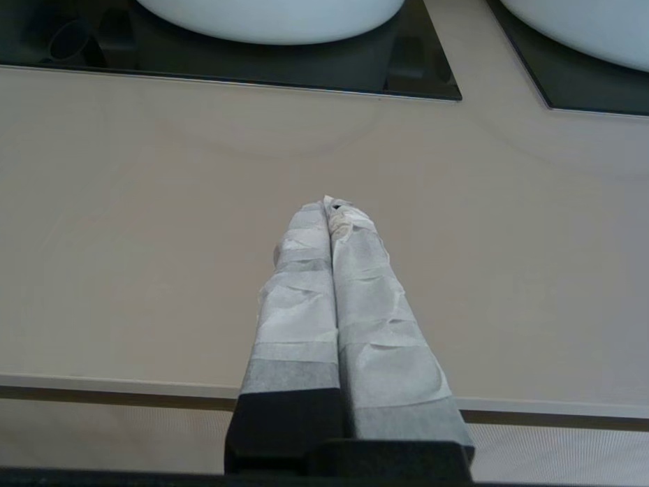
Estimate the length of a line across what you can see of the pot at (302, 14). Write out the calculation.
True size ≈ 23.8 cm
Endpoints: (156, 14), (394, 14)
Size in pixels = 394 − 156 = 238 px
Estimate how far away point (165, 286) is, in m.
0.264
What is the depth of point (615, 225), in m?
0.320
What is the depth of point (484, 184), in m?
0.337
